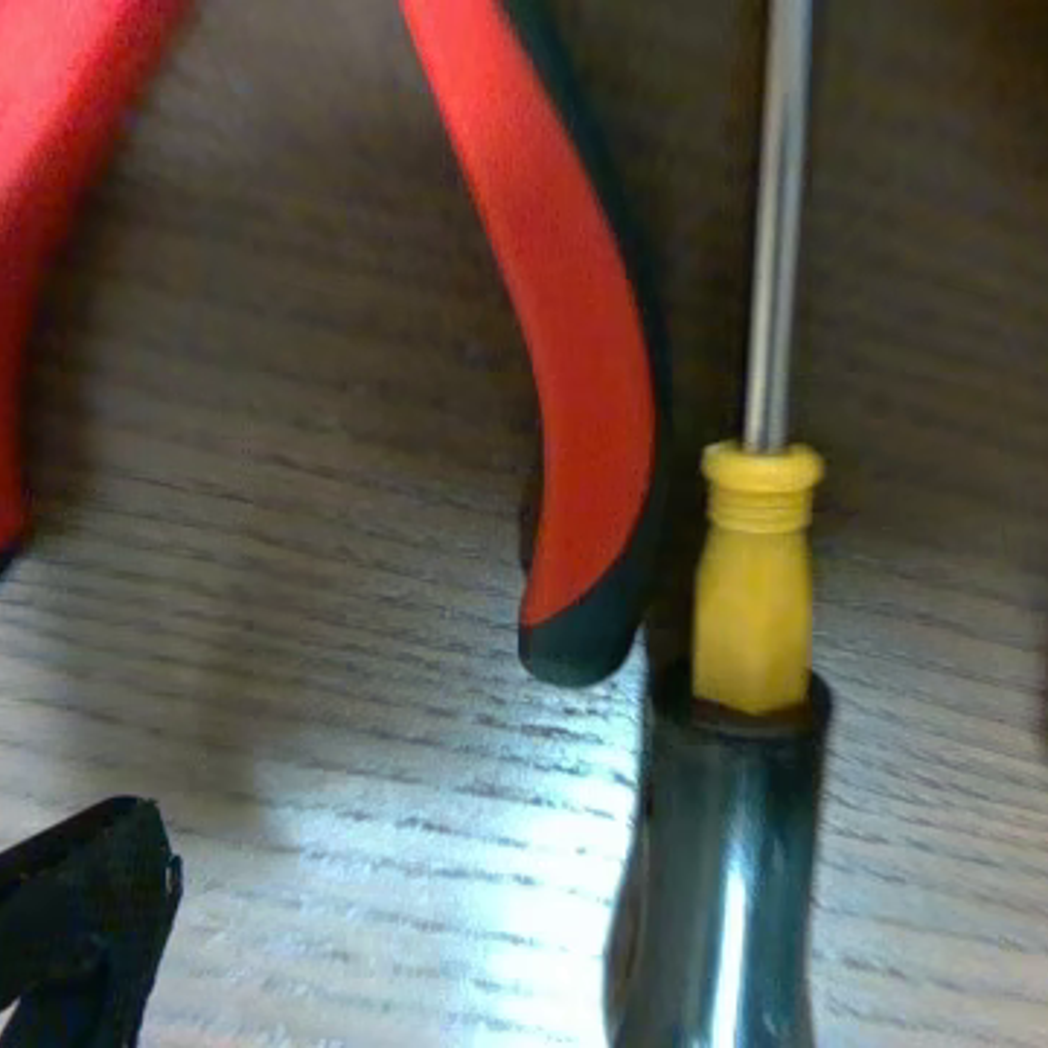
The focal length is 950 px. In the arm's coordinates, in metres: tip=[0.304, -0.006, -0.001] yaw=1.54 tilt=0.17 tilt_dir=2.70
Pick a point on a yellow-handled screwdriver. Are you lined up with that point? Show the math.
Yellow-handled screwdriver: at (752, 638)
Where the gripper would land: (625, 860)
Gap right in the picture ≈ 0.011 m
Gap up in the picture ≈ 0.025 m
Picture right, in the arm's axes = (cos(yaw), sin(yaw)) = (cos(1.54), sin(1.54)) = (0.031, 1.000)
Picture up, in the arm's axes = (-sin(yaw), cos(yaw)) = (-1.000, 0.031)
Move = gap right × picture right + gap up × picture up = 0.011 × (0.031, 1.000) + 0.025 × (-1.000, 0.031) = (-0.025, 0.012) m
Goal = tip + move = (0.304, -0.006) + (-0.025, 0.012) = (0.279, 0.006) m
Length of the move = √((-0.025)² + 0.012²) = 0.028 m
Lined up (within 0.02 m)? 0.028 ≥ 0.02, so no
